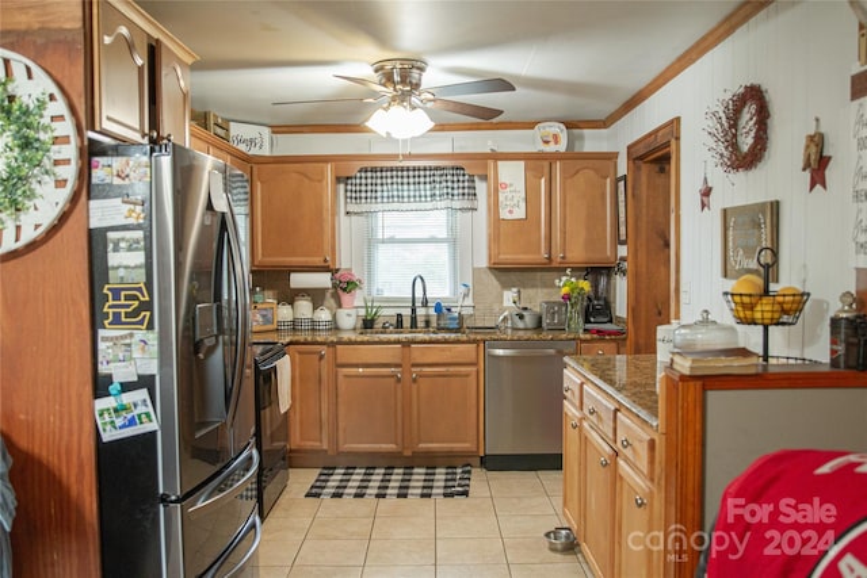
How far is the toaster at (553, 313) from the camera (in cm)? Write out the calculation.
Edge pixels: (553, 300), (553, 330)
Physical size ~ 21.6 cm
Size in the image = 330 - 300 = 30 px
Focal length ~ 630 px
Depth = focal length * physical size / size in the image = 630 * 21.6 / 30 = 453.6 cm
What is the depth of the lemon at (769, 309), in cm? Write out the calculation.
Edge pixels: (752, 312), (782, 312)
Physical size ~ 9.8 cm
Size in the image = 782 - 752 = 30 px
Depth = focal length * physical size / size in the image = 630 * 9.8 / 30 = 205.8 cm
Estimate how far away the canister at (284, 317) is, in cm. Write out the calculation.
Edge pixels: (285, 302), (285, 330)
Physical size ~ 21.0 cm
Size in the image = 330 - 302 = 28 px
Depth = focal length * physical size / size in the image = 630 * 21.0 / 28 = 472.5 cm
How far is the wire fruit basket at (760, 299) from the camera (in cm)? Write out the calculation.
Edge pixels: (749, 273), (808, 363)
Physical size ~ 35.9 cm
Size in the image = sqrt((808 - 749)**2 + (363 - 273)**2) = 108 px
Depth = focal length * physical size / size in the image = 630 * 35.9 / 108 = 209.4 cm
